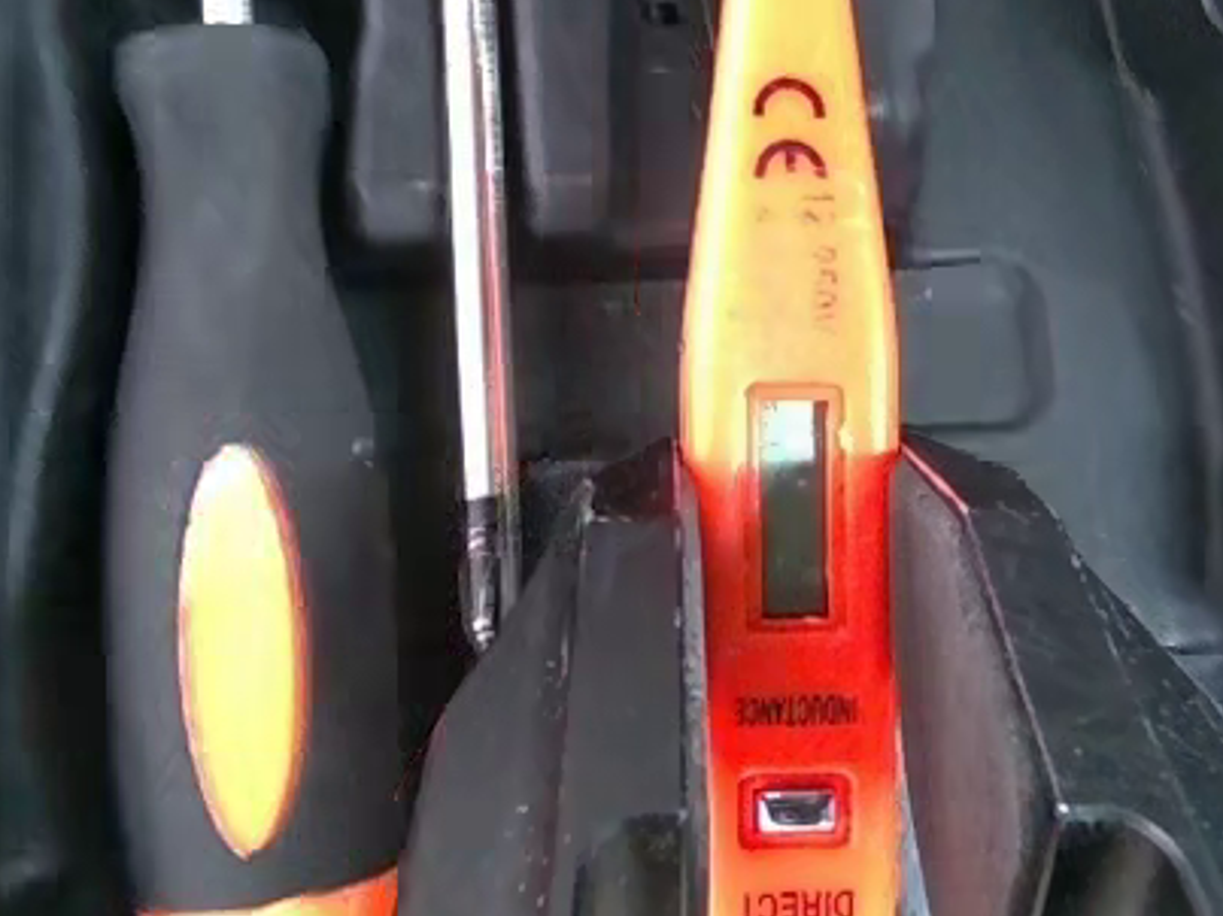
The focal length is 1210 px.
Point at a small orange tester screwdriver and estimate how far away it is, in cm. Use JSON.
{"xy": [781, 383], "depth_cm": 8.9}
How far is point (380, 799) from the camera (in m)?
0.097
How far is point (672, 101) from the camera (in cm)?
11.6
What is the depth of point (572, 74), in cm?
11.1
